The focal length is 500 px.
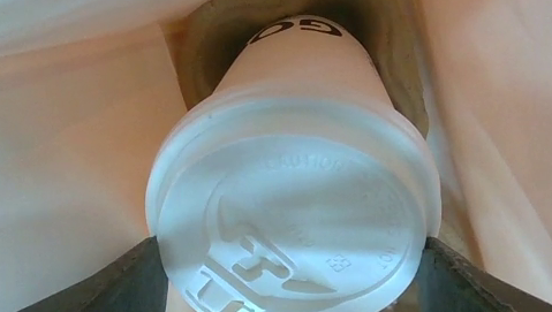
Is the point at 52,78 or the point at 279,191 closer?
the point at 279,191

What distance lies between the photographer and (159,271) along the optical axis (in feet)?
0.427

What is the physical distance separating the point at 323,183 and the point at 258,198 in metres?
0.017

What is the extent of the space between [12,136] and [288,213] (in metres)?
0.185

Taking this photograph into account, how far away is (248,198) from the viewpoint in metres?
0.131

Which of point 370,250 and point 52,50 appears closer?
point 370,250

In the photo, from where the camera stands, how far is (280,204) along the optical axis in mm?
131

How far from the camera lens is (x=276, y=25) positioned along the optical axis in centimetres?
23.7

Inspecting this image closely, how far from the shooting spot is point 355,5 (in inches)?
9.79

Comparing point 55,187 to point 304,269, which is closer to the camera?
point 304,269

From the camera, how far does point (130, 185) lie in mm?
268

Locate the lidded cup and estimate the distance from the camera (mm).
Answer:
[296, 225], 133 mm

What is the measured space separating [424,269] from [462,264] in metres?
0.019

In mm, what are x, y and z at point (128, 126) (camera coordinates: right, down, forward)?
(-76, -15, 262)

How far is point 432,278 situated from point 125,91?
19.0 cm

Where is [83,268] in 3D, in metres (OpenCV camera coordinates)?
(-0.106, 0.062, 0.275)

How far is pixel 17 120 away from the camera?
0.836 feet

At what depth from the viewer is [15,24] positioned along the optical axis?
242 mm
